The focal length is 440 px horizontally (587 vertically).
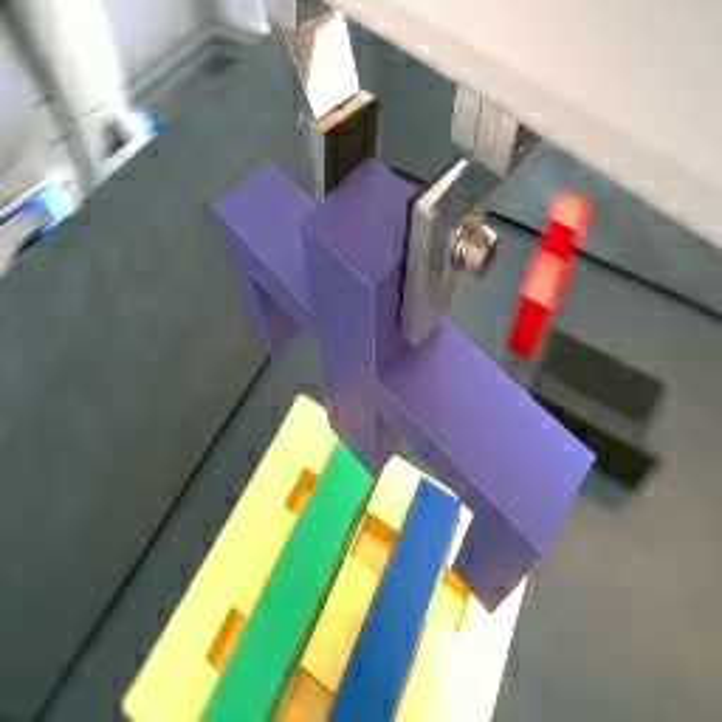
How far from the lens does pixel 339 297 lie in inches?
5.63

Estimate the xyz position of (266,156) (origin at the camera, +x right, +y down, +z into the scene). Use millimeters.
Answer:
(-101, -184, 520)

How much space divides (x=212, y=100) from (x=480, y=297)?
35.8 cm

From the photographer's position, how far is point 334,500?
13.74 inches

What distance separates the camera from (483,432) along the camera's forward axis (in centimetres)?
14.5

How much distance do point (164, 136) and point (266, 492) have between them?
11.30 inches

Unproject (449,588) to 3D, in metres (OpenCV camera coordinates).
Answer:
(0.081, 0.140, 0.367)

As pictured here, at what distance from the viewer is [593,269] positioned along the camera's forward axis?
57.6cm

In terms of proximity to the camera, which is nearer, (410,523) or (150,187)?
(410,523)

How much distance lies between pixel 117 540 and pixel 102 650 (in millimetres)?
68

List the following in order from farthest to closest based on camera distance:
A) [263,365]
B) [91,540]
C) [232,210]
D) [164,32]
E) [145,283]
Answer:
1. [164,32]
2. [263,365]
3. [145,283]
4. [91,540]
5. [232,210]

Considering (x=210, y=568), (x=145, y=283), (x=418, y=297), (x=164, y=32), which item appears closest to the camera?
(x=418, y=297)

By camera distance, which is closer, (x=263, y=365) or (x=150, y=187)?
(x=150, y=187)

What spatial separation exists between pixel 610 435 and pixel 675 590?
11.4cm

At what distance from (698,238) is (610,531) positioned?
31.0 cm

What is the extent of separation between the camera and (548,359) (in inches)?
19.27

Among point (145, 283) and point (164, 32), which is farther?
point (164, 32)

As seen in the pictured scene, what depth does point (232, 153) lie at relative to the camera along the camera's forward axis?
0.491 m

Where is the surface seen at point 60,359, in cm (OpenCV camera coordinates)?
(-25.0, -0.3, 37.5)

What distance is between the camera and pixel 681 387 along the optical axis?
0.490 meters

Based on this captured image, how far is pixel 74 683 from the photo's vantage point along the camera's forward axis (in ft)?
1.197

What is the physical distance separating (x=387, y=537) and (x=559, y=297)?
337mm

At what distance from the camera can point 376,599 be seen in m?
0.315
